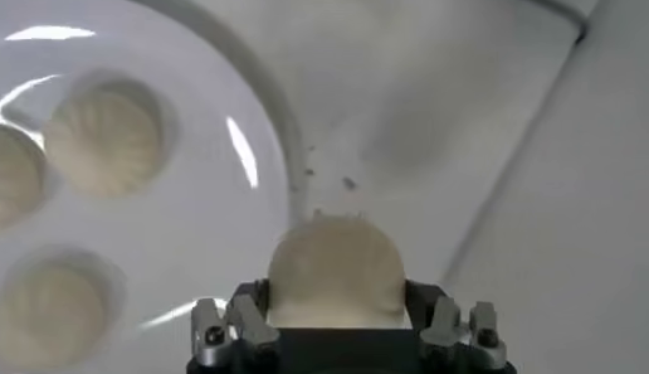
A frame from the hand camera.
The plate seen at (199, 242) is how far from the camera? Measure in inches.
15.2 in
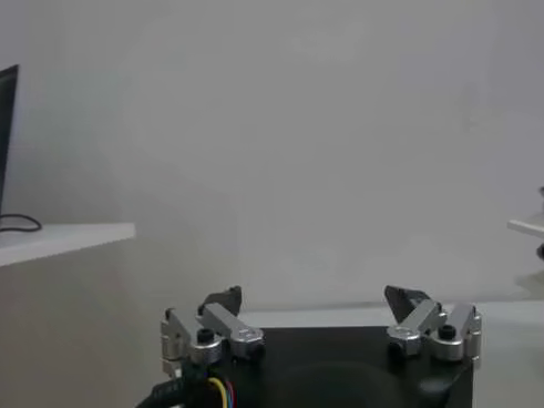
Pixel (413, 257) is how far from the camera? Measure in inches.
26.1 in
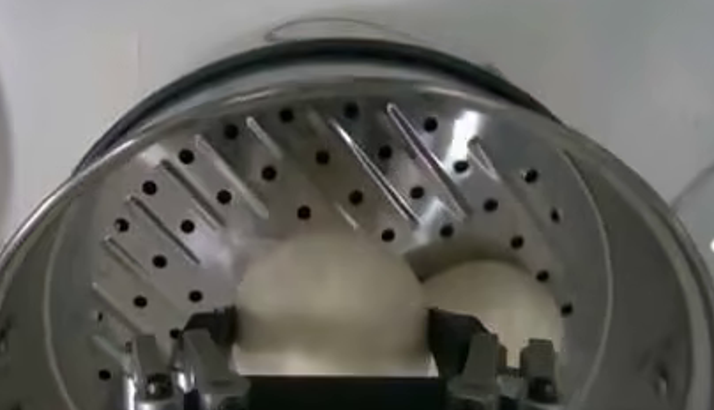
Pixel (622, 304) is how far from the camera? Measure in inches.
11.5 in
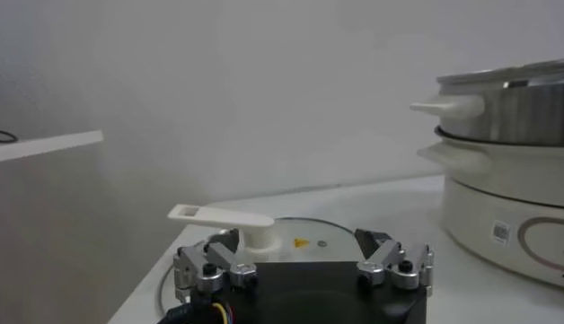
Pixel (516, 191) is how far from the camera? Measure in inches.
11.4 in
